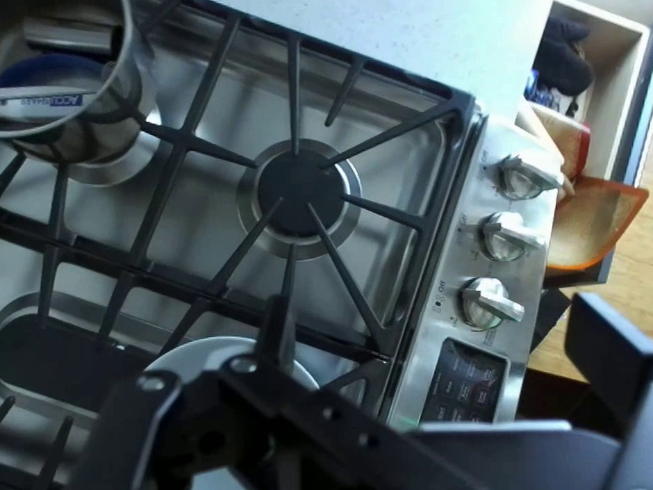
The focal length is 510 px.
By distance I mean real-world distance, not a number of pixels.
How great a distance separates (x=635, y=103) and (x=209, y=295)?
1019mm

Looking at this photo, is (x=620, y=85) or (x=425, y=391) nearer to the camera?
(x=425, y=391)

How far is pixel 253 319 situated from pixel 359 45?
1.033ft

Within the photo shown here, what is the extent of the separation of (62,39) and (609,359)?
0.496 meters

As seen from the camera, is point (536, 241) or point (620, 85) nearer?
point (536, 241)

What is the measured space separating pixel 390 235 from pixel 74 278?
31.4cm

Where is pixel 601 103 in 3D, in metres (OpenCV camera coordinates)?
(0.599, -0.307, 1.097)

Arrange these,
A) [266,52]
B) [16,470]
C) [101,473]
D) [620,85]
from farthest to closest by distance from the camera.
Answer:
[620,85], [266,52], [16,470], [101,473]

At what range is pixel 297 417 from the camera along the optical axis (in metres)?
0.090

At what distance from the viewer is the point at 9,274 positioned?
1.658ft

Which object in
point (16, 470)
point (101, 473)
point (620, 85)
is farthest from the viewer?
point (620, 85)

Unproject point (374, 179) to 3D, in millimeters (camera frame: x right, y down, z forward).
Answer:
(51, -70, 543)

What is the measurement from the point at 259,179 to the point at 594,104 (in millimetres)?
915

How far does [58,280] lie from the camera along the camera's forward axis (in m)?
0.504

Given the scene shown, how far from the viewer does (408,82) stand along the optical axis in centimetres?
52.4

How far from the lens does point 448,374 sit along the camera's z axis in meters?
0.499

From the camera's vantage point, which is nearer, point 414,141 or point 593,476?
point 593,476

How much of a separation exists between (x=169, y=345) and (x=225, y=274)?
83mm

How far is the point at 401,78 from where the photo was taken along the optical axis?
1.716ft

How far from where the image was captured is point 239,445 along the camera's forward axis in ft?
0.377

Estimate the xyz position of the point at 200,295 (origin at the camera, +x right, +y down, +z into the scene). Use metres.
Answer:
(-0.120, 0.048, 0.489)

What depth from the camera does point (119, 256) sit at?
0.496 m

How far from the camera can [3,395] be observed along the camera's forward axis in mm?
491
